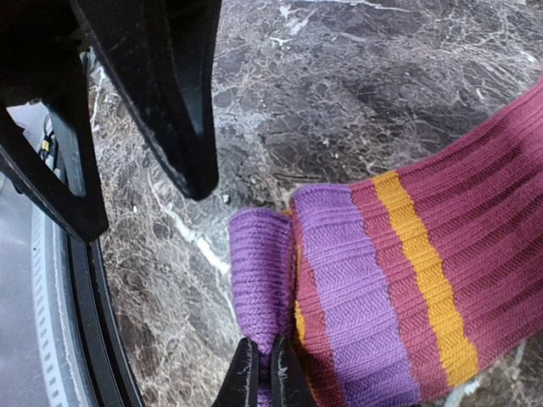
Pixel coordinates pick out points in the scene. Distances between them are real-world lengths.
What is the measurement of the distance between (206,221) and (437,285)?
0.338 ft

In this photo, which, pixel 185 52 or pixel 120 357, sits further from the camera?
pixel 120 357

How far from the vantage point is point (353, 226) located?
0.312 ft

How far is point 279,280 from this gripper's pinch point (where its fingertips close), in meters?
0.027

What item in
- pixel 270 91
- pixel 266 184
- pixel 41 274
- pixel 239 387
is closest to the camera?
pixel 239 387

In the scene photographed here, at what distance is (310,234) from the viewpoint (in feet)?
0.321

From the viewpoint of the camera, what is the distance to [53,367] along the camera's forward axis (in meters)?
0.161

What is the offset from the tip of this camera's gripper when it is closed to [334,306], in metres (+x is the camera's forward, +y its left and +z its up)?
(-0.007, -0.022, 0.020)

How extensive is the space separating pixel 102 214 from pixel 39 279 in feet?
0.674

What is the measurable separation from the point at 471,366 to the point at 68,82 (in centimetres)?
17.1

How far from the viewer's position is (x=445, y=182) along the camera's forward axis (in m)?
0.086

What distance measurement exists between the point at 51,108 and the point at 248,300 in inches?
4.22

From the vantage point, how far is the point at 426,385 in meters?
0.068

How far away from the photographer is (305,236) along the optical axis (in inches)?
3.88

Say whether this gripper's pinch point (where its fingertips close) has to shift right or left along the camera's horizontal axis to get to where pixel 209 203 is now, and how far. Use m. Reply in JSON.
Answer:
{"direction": "left", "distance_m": 0.027}

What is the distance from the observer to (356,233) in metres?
0.094

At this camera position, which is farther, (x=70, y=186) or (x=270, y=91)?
(x=270, y=91)

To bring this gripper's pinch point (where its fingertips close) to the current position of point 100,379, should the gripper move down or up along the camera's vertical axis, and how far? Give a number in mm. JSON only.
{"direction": "down", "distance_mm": 56}

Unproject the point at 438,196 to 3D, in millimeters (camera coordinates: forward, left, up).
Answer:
(86, -59, 3)

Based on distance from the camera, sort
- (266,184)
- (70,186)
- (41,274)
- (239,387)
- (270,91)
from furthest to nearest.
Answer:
(41,274) > (270,91) > (266,184) > (70,186) > (239,387)

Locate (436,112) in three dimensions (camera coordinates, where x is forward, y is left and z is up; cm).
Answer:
(10.1, -7.1, 3.8)

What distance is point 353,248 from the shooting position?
0.092m

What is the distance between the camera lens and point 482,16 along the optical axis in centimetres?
10.1

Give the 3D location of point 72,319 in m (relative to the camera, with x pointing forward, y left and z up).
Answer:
(0.168, 0.138, -0.083)

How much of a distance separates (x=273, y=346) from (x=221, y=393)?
0.026 metres

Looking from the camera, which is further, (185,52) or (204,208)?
(204,208)

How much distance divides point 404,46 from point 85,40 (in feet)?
0.477
